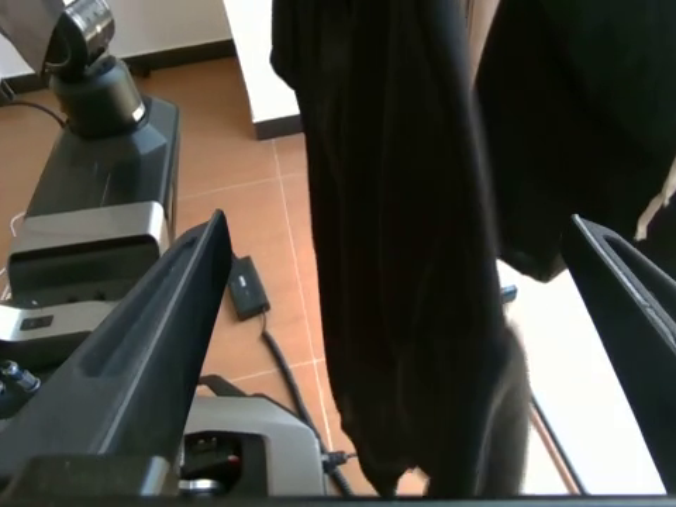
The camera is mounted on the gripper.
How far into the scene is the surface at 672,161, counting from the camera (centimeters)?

Along the camera's viewing axis, the surface at 672,161 is 40 cm out.

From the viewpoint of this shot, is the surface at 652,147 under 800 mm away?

Yes.

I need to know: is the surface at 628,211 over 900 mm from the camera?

No.

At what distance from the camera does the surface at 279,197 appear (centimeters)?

The surface at 279,197 has a depth from the camera of 172 cm.

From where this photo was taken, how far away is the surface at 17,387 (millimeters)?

The z-distance from the camera to the surface at 17,387 is 389 mm.

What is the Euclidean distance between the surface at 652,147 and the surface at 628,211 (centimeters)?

The vector from the surface at 652,147 to the surface at 628,211 has a length of 9 cm.

